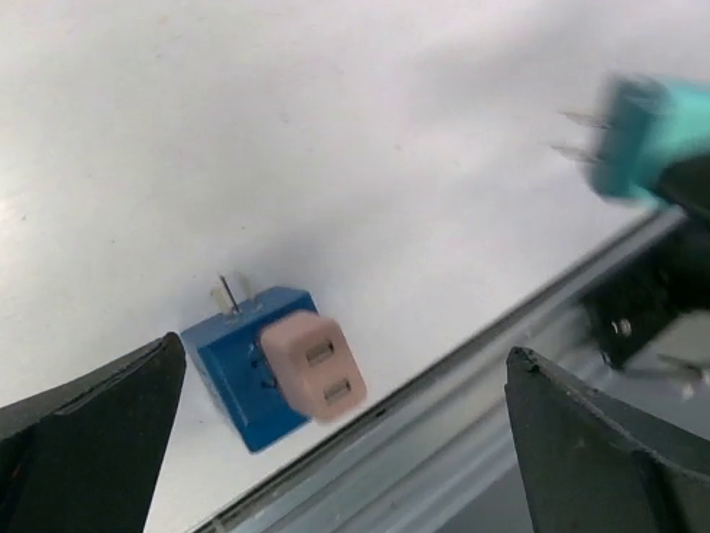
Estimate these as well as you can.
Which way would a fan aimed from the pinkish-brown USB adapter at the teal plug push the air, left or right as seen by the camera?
right
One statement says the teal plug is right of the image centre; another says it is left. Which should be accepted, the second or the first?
the first
